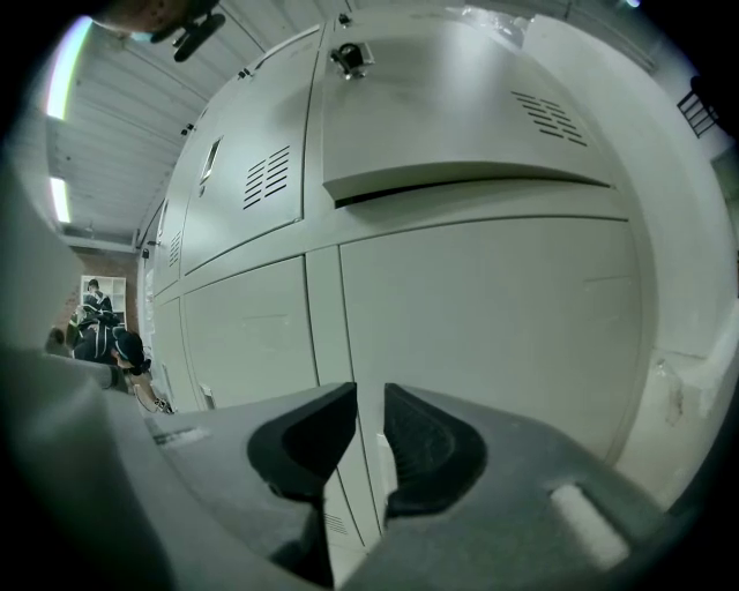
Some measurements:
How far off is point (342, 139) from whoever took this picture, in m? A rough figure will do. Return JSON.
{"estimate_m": 0.10}

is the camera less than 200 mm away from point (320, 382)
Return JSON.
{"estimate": true}

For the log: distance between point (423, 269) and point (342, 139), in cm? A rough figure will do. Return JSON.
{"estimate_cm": 11}

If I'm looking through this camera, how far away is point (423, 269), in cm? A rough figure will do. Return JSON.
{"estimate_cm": 11}

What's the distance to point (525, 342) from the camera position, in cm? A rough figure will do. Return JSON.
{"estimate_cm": 10}

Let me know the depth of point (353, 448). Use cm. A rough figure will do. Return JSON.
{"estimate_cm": 12}

